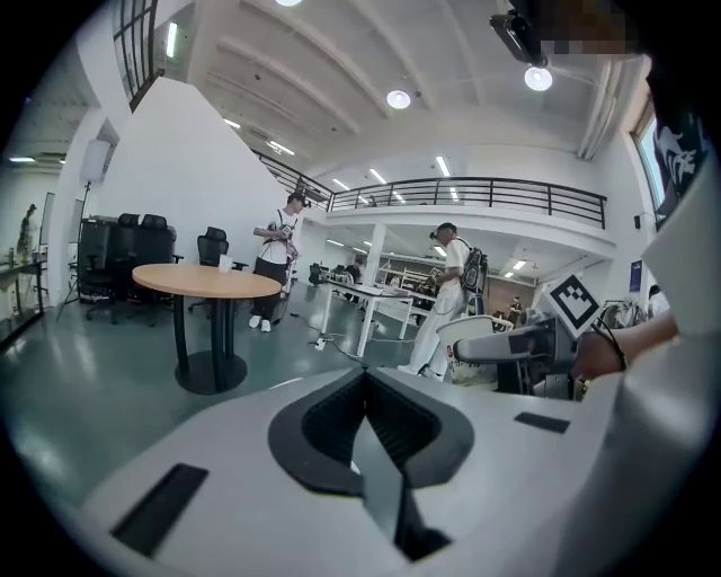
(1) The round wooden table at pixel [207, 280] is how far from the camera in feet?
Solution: 2.4
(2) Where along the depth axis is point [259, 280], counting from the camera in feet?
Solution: 3.7
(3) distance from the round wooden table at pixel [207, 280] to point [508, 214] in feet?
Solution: 13.6
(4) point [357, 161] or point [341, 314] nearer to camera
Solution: point [341, 314]
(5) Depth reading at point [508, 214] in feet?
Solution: 7.9
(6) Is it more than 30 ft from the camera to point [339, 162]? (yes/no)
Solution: no
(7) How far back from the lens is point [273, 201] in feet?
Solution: 9.4
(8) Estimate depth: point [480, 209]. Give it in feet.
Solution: 8.9
